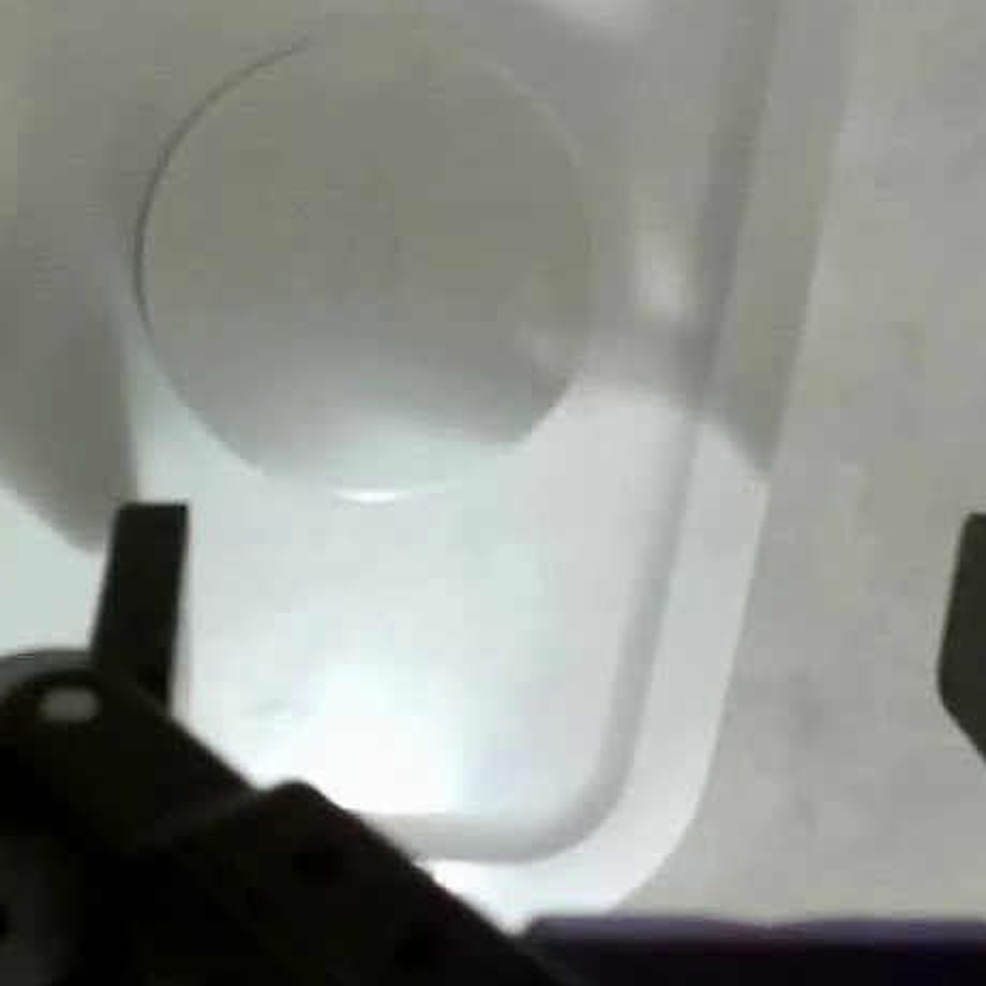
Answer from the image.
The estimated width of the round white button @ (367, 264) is 2.1 inches.
